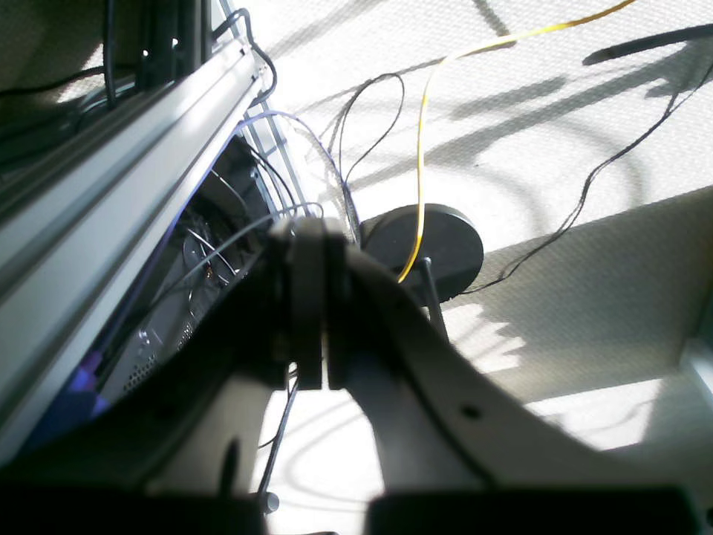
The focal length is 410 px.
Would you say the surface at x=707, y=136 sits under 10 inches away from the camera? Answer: Nope.
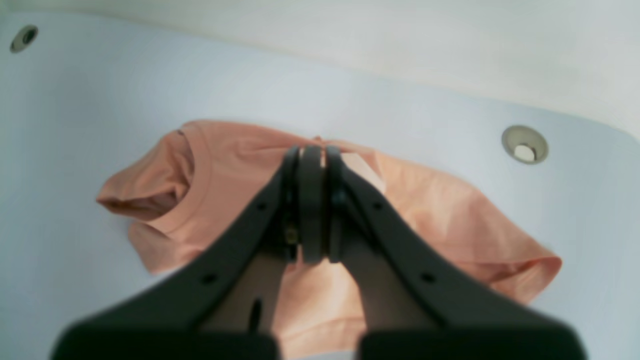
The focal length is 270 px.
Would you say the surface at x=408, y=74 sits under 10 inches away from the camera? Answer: Nope.
